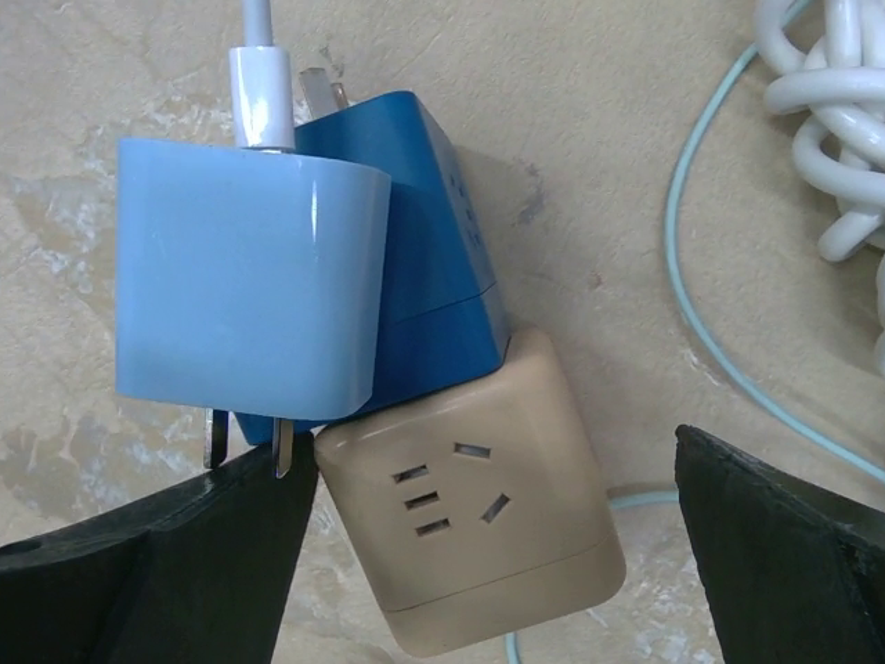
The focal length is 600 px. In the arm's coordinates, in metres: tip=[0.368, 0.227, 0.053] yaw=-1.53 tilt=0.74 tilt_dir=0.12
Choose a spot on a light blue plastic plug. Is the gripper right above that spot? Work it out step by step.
Light blue plastic plug: at (250, 284)
Spot straight below the gripper: (494, 446)
Error right in the picture ≈ -0.032 m
Error up in the picture ≈ 0.039 m
Picture right, in the arm's axes = (cos(yaw), sin(yaw)) = (cos(-1.53), sin(-1.53)) = (0.041, -0.999)
Picture up, in the arm's axes = (-sin(yaw), cos(yaw)) = (0.999, 0.041)
Move = error right · picture right + error up · picture up = -0.032 · (0.041, -0.999) + 0.039 · (0.999, 0.041) = (0.038, 0.034) m
New position = tip + move = (0.368, 0.227) + (0.038, 0.034) = (0.406, 0.261) m
Length of the move = √(0.038² + 0.034²) = 0.051 m
Lined up (within 0.02 m)? 0.051 ≥ 0.02, so no
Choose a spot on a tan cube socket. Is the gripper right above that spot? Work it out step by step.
Tan cube socket: at (472, 533)
Spot straight below the gripper: (494, 446)
Error right in the picture ≈ -0.003 m
Error up in the picture ≈ -0.013 m
Picture right, in the arm's axes = (cos(yaw), sin(yaw)) = (cos(-1.53), sin(-1.53)) = (0.041, -0.999)
Picture up, in the arm's axes = (-sin(yaw), cos(yaw)) = (0.999, 0.041)
Move = error right · picture right + error up · picture up = -0.003 · (0.041, -0.999) + (-0.013) · (0.999, 0.041) = (-0.013, 0.002) m
New position = tip + move = (0.368, 0.227) + (-0.013, 0.002) = (0.355, 0.229) m
Length of the move = √((-0.013)² + 0.002²) = 0.013 m
Lined up (within 0.02 m)? 0.013 < 0.02, so yes
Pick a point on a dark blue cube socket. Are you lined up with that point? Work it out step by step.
Dark blue cube socket: at (437, 263)
Spot straight below the gripper: (494, 446)
Error right in the picture ≈ -0.008 m
Error up in the picture ≈ 0.043 m
Picture right, in the arm's axes = (cos(yaw), sin(yaw)) = (cos(-1.53), sin(-1.53)) = (0.041, -0.999)
Picture up, in the arm's axes = (-sin(yaw), cos(yaw)) = (0.999, 0.041)
Move = error right · picture right + error up · picture up = -0.008 · (0.041, -0.999) + 0.043 · (0.999, 0.041) = (0.043, 0.010) m
New position = tip + move = (0.368, 0.227) + (0.043, 0.010) = (0.411, 0.237) m
Length of the move = √(0.043² + 0.010²) = 0.044 m
Lined up (within 0.02 m)? 0.044 ≥ 0.02, so no
